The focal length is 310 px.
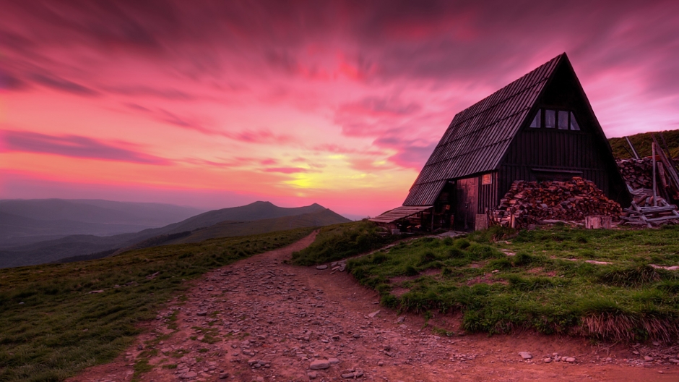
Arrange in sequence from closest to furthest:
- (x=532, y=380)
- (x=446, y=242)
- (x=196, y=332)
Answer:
(x=532, y=380) → (x=196, y=332) → (x=446, y=242)

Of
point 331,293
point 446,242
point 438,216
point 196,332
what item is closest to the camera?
point 196,332

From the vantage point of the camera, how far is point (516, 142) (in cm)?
2055

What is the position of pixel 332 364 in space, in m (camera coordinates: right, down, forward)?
(-0.15, 3.69, 6.58)

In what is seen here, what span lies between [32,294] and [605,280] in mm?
23346

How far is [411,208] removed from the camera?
1010 inches

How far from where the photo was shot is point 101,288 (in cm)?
1529

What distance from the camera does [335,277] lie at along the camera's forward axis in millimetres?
15867

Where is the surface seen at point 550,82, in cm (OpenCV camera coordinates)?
(1397, -721, 2053)

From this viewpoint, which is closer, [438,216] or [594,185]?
[594,185]

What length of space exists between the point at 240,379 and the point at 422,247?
12.6 meters

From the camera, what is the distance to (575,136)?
2112 cm

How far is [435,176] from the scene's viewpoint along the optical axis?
2719 cm

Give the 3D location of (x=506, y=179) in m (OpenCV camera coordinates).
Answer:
(10.88, -0.78, 20.14)

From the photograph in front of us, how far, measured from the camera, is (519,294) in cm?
840

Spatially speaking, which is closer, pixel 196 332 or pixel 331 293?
pixel 196 332

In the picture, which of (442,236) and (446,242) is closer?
(446,242)

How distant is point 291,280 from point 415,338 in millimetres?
8876

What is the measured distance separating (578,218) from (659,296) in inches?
565

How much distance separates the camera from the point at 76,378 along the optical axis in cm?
612

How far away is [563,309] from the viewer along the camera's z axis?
23.2 ft

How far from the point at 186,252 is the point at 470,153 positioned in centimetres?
2677

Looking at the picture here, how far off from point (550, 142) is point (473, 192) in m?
5.80
